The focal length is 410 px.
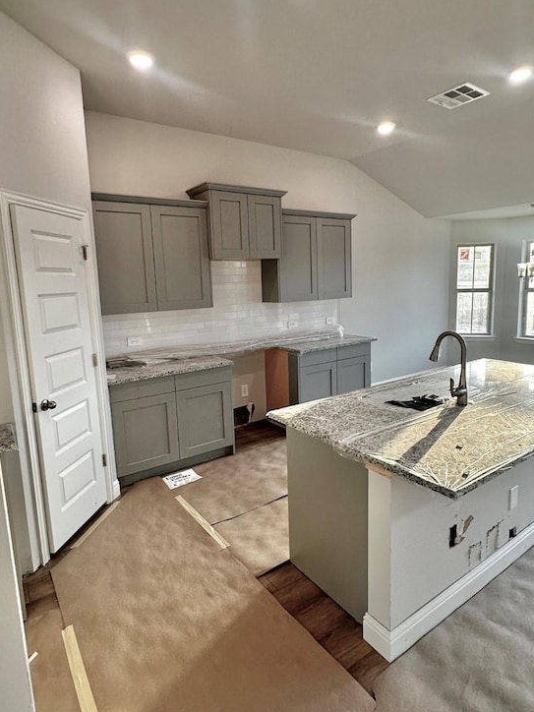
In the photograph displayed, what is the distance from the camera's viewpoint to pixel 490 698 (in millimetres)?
1602

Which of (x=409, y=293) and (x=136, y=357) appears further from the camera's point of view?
(x=409, y=293)

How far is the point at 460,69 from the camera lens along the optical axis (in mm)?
2776

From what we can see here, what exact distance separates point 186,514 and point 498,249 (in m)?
6.00

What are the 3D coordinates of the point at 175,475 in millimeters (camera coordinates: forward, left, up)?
(3504, 757, -988)

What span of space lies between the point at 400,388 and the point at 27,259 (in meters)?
2.28

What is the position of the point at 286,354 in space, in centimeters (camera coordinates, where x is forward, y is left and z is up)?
(430, -21, 2)

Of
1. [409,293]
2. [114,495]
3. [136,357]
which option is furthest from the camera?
[409,293]

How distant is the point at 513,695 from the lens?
161cm

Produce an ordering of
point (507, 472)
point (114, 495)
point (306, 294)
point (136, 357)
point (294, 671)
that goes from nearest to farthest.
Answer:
point (294, 671), point (507, 472), point (114, 495), point (136, 357), point (306, 294)

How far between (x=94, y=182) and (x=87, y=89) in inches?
27.6

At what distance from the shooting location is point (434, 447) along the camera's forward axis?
5.47ft

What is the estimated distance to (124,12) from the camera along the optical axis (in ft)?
7.00

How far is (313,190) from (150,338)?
261 cm

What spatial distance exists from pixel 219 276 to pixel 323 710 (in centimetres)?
345

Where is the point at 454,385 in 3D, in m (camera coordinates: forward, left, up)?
(2.58, -1.19, -0.19)

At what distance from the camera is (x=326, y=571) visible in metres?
2.12

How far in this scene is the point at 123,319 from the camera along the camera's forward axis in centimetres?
373

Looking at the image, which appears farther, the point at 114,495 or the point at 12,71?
the point at 114,495

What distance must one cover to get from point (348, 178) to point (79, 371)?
402 cm

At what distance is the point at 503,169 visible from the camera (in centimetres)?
437

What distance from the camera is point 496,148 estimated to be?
160 inches
